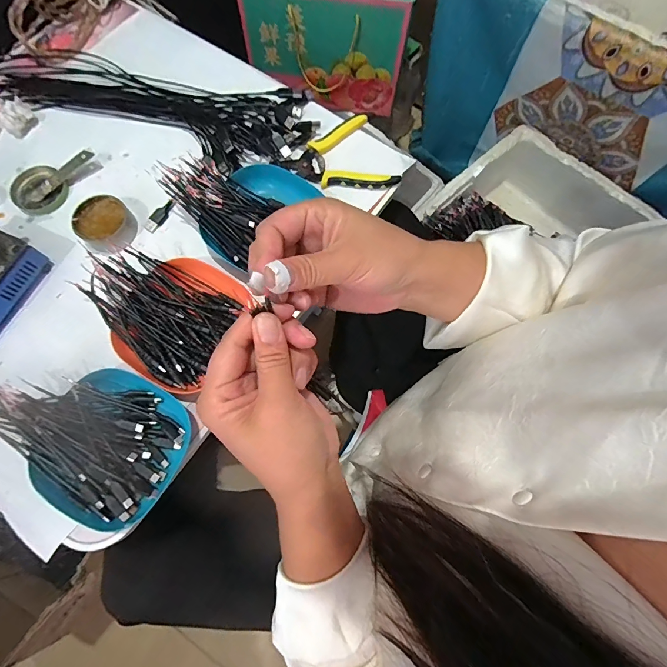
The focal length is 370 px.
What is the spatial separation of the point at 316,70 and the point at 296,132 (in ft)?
1.330

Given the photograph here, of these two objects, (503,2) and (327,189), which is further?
(503,2)

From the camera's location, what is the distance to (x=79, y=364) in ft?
1.381

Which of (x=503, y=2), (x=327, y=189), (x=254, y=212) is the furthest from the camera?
(x=503, y=2)

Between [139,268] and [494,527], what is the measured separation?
406mm

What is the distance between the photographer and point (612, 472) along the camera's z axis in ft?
0.610

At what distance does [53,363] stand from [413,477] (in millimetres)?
409

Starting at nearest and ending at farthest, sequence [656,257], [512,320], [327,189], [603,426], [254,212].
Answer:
[603,426]
[656,257]
[512,320]
[254,212]
[327,189]

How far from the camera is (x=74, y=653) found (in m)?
0.744

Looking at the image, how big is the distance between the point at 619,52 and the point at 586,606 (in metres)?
0.754

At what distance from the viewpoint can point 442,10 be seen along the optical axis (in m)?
0.655

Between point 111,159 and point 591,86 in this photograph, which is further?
point 591,86

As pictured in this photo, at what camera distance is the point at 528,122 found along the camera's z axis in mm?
757

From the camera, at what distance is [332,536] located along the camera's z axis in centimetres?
23.6

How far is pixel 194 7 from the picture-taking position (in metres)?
0.811

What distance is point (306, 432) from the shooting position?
221 millimetres

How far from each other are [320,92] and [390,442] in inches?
32.21

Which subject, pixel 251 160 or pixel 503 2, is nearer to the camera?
pixel 251 160

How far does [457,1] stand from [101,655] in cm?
140.3

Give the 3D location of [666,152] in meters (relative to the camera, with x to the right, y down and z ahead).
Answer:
(0.569, -0.310, 0.633)

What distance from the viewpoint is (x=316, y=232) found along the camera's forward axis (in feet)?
0.803

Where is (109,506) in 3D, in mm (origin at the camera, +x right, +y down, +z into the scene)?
(-215, 166, 354)

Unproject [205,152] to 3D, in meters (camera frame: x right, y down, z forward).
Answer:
(-0.169, -0.238, 0.487)
